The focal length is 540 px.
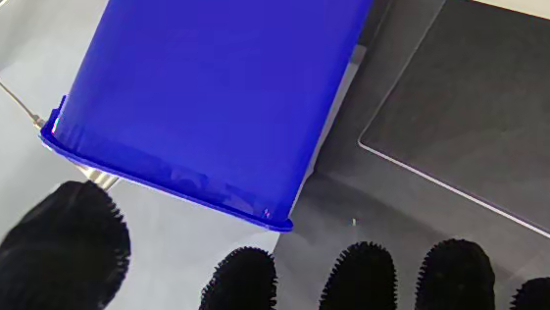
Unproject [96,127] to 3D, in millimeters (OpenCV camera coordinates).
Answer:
(-139, -21, 422)

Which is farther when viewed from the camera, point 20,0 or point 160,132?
point 20,0

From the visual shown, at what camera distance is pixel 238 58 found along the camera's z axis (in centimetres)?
44.3

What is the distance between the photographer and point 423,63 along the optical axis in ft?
1.80

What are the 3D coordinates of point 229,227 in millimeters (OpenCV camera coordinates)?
(-55, 89, 648)

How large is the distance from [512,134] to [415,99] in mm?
103

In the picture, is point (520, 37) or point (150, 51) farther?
point (520, 37)

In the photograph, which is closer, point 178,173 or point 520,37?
point 178,173

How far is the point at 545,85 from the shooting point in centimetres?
47.2

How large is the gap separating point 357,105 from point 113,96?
10.47 inches

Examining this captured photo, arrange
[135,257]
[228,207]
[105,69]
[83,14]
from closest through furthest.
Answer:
[105,69] < [228,207] < [135,257] < [83,14]

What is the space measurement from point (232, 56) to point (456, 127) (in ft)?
0.73

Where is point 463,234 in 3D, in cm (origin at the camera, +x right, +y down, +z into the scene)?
(16.9, 7.2, 47.5)

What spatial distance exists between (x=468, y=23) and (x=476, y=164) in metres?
0.14

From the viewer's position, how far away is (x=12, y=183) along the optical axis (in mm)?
944

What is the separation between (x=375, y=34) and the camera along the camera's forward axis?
59.1 centimetres

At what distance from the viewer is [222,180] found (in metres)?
0.46

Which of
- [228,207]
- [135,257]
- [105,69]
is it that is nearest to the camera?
[105,69]

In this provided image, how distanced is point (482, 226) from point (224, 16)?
0.28 metres

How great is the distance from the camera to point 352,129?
0.58 m

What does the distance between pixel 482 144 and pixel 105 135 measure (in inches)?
12.95

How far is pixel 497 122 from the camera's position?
48.8 cm

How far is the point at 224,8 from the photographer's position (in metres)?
0.43
